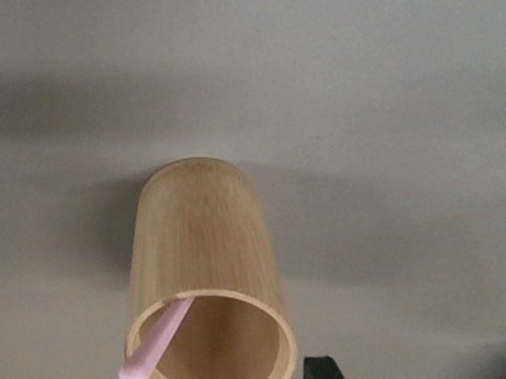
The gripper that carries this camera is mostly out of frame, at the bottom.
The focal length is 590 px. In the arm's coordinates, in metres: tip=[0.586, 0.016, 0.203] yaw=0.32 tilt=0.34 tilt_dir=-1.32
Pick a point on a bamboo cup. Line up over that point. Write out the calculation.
Bamboo cup: at (201, 246)
Where the gripper would land: (158, 106)
Gap right in the picture ≈ 0.023 m
Gap up in the picture ≈ -0.037 m
Picture right, in the arm's axes = (cos(yaw), sin(yaw)) = (cos(0.32), sin(0.32)) = (0.949, 0.315)
Picture up, in the arm's axes = (-sin(yaw), cos(yaw)) = (-0.315, 0.949)
Move = gap right · picture right + gap up · picture up = 0.023 · (0.949, 0.315) + (-0.037) · (-0.315, 0.949) = (0.033, -0.028) m
Target = tip + move = (0.586, 0.016) + (0.033, -0.028) = (0.619, -0.012) m
Distance to move = √(0.033² + (-0.028)²) = 0.043 m
Lined up before moving (within 0.02 m)? 0.043 ≥ 0.02, so no
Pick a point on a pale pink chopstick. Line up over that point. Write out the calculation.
Pale pink chopstick: at (141, 364)
Where the gripper would land: (158, 106)
Gap right in the picture ≈ -0.005 m
Gap up in the picture ≈ -0.071 m
Picture right, in the arm's axes = (cos(yaw), sin(yaw)) = (cos(0.32), sin(0.32)) = (0.949, 0.315)
Picture up, in the arm's axes = (-sin(yaw), cos(yaw)) = (-0.315, 0.949)
Move = gap right · picture right + gap up · picture up = -0.005 · (0.949, 0.315) + (-0.071) · (-0.315, 0.949) = (0.018, -0.069) m
Target = tip + move = (0.586, 0.016) + (0.018, -0.069) = (0.604, -0.053) m
Distance to move = √(0.018² + (-0.069)²) = 0.071 m
Lined up before moving (within 0.02 m)? 0.071 ≥ 0.02, so no
